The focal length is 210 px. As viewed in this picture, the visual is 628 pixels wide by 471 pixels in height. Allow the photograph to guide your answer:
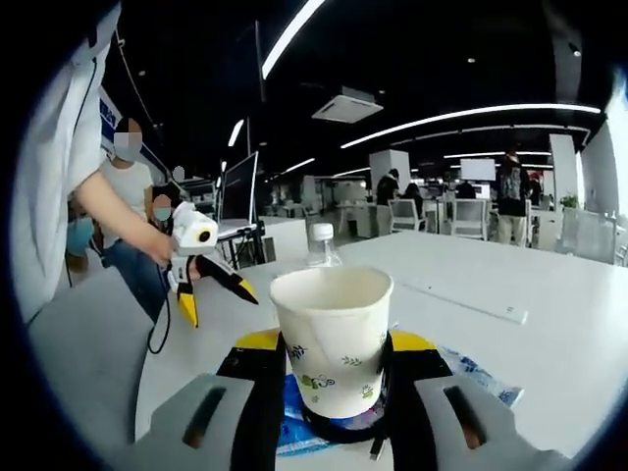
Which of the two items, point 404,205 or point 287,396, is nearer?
point 287,396

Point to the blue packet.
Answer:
(473, 374)

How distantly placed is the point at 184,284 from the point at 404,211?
299.6 centimetres

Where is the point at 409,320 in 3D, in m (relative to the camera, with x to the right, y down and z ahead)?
(0.137, 0.139, 0.323)

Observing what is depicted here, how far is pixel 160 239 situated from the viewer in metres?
0.273

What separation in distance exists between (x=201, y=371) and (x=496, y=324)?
18.52 inches

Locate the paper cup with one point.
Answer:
[333,340]

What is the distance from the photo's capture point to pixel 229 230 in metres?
0.576

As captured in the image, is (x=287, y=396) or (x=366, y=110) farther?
(x=366, y=110)

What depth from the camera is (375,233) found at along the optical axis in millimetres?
4249

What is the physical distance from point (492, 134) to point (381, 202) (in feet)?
12.717

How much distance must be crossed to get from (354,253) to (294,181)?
4980 mm

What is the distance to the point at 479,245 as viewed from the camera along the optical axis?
692 mm

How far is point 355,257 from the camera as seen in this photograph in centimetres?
72.1

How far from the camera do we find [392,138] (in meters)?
5.054

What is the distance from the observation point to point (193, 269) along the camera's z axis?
0.319m

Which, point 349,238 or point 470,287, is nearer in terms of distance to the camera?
point 470,287

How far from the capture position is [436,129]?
4199mm

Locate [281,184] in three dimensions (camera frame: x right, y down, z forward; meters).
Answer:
(-1.307, -1.472, 5.233)
